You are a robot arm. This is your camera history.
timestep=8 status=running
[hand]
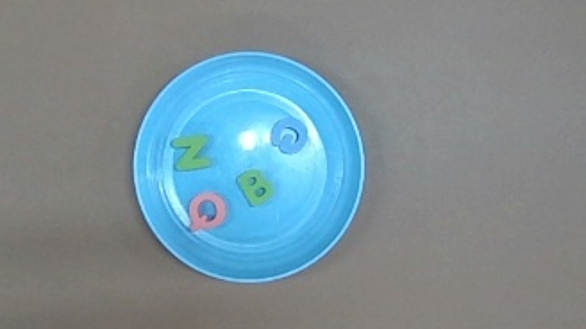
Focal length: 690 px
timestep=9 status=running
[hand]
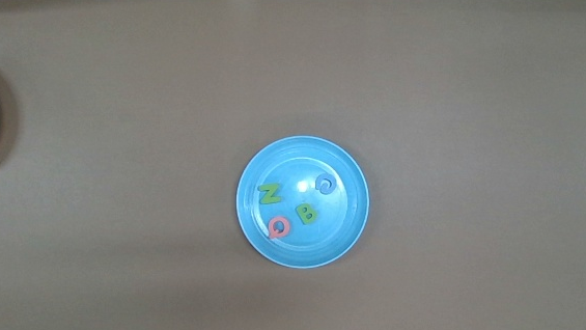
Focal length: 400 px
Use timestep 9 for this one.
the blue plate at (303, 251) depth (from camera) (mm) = 616
